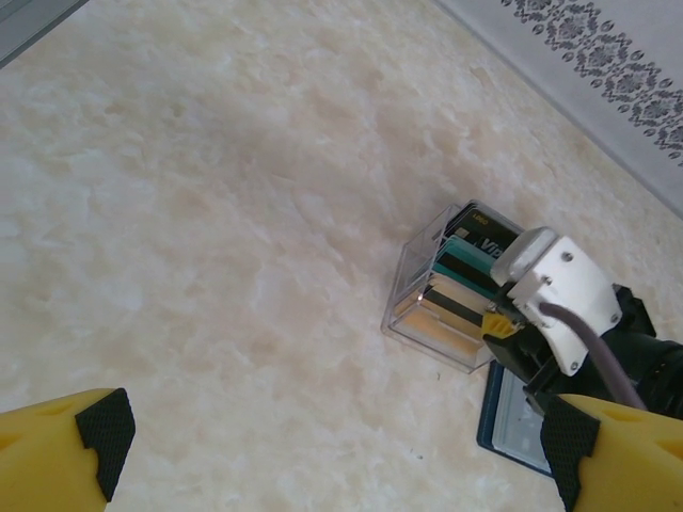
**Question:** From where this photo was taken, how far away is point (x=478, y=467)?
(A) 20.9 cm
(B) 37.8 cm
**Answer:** (B)

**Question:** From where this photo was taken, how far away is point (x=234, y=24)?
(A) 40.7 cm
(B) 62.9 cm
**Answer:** (A)

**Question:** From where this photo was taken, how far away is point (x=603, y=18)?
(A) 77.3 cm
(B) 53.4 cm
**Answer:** (B)

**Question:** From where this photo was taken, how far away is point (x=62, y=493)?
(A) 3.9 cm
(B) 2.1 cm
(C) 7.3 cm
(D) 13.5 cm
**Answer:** (C)

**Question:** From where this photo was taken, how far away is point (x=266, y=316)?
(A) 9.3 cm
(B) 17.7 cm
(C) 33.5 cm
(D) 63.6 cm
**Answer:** (C)

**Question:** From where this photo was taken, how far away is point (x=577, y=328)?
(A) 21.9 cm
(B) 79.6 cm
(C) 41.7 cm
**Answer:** (A)

